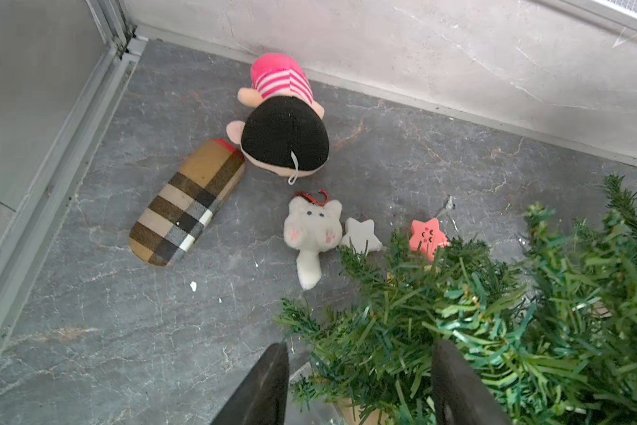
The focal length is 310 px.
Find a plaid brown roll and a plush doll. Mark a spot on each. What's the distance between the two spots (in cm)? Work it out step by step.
Plaid brown roll: pixel (188, 202), depth ≈ 36.5 cm
Plush doll: pixel (281, 137), depth ≈ 38.4 cm
Difference in the image plane ≈ 12.7 cm
Depth difference = 38.4 - 36.5 = 1.9 cm
Straight-line distance = √(difference in the image plane² + depth difference²) = √(12.7² + 1.9²) = 12.8 cm
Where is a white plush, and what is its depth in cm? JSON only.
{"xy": [312, 229], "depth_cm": 39.0}
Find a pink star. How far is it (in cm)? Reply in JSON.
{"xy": [428, 237], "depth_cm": 45.7}
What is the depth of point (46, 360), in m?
0.304
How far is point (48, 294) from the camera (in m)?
0.324
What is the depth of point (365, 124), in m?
0.532
